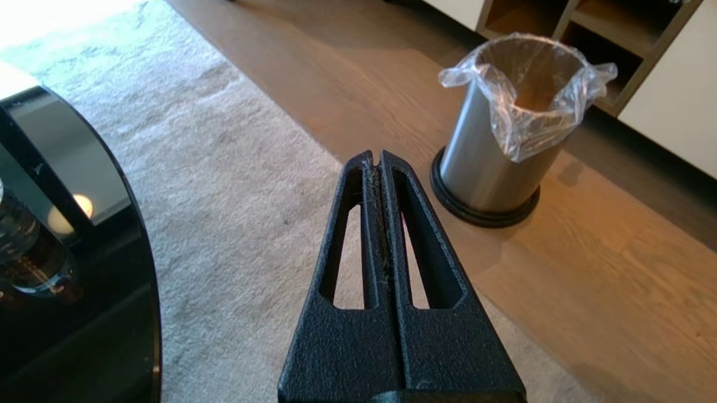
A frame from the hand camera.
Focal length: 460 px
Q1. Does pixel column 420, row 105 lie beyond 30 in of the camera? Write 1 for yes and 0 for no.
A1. 1

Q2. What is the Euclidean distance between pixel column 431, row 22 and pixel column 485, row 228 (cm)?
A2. 70.5 cm.

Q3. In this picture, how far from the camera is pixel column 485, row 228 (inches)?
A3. 37.5 in.

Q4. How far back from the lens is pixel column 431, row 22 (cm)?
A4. 135.4 cm.

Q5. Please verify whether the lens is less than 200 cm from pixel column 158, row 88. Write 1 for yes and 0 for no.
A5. 1

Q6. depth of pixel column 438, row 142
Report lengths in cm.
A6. 108.7 cm.

